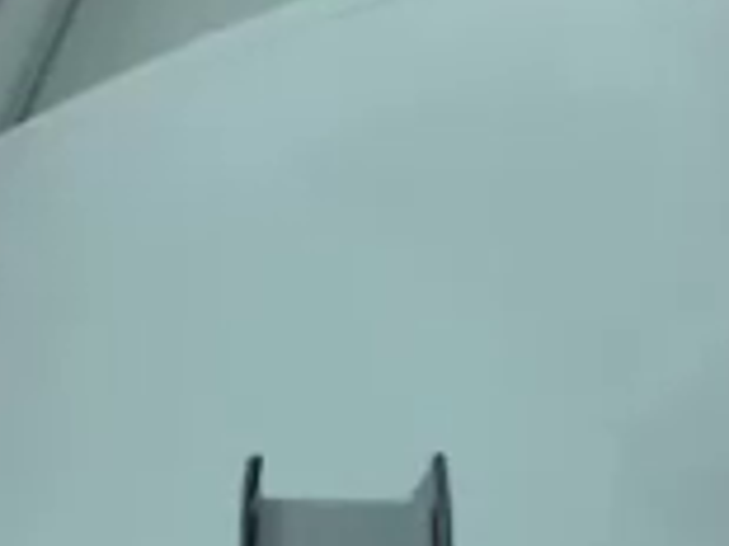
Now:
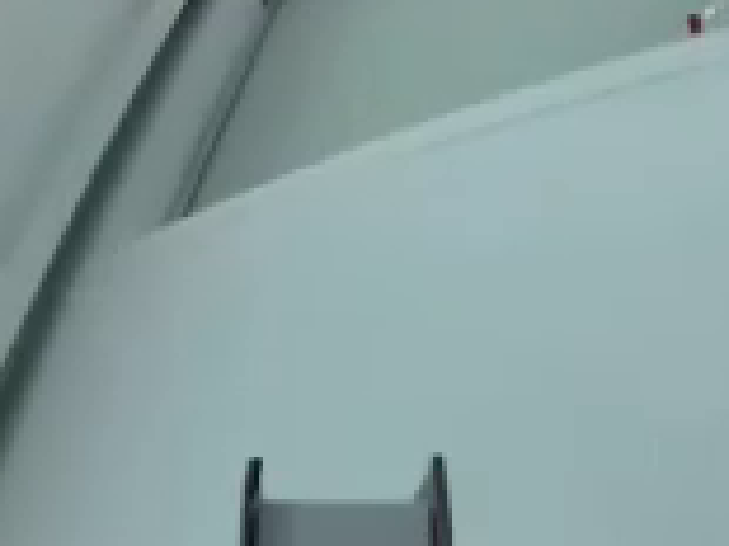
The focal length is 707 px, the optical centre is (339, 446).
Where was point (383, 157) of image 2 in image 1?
[212, 55]
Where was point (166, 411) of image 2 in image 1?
out of view
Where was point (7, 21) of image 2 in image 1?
out of view
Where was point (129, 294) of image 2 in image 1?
out of view
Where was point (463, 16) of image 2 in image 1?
out of view
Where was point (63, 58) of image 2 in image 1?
out of view
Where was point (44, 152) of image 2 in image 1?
out of view
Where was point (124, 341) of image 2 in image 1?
out of view
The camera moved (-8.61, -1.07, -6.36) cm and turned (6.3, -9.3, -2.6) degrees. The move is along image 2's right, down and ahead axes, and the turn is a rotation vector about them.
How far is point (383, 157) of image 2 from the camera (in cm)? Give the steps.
Same point in image 1: (212, 55)
Lens distortion: too large to triangulate
Depth: about 131.0 cm
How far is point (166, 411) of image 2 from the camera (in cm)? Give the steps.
Same point in image 1: out of view, so can't triangulate
Depth: about 132.4 cm
